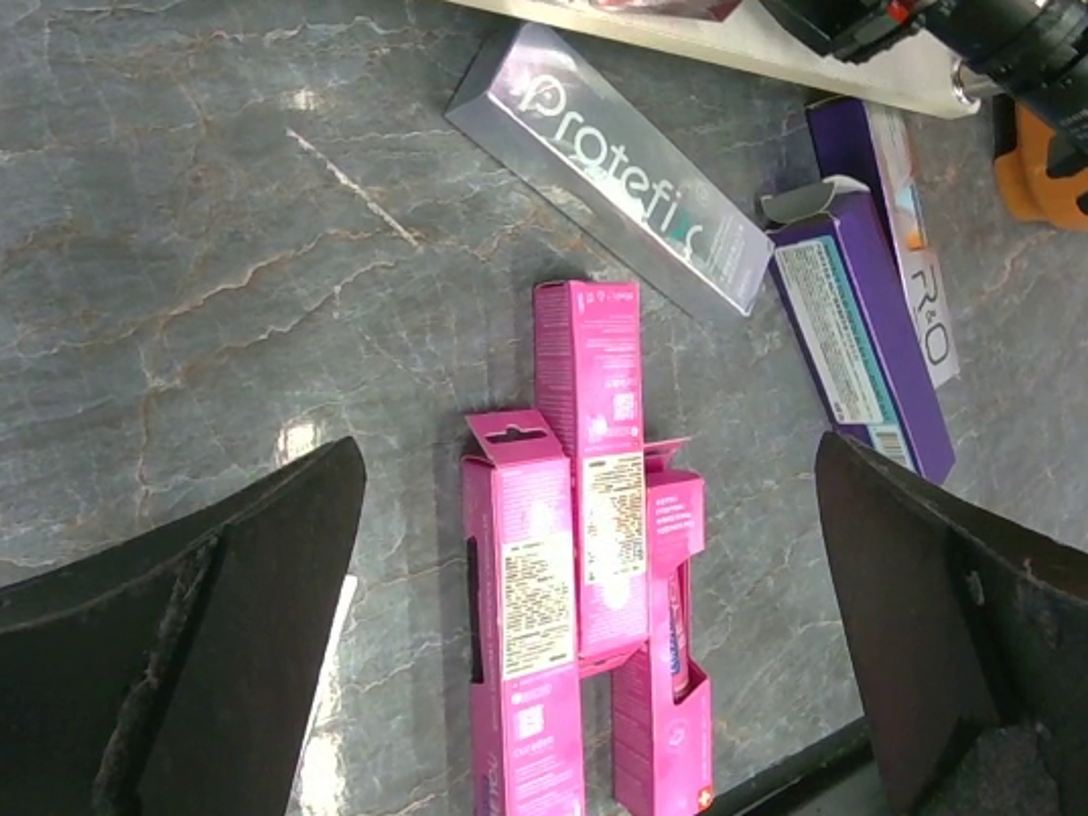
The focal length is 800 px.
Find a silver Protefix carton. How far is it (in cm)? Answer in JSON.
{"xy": [528, 102], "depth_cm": 31.1}
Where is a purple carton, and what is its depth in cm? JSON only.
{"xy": [835, 268], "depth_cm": 43.3}
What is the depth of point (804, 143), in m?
0.48
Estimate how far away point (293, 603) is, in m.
0.12
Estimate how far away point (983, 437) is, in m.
0.62
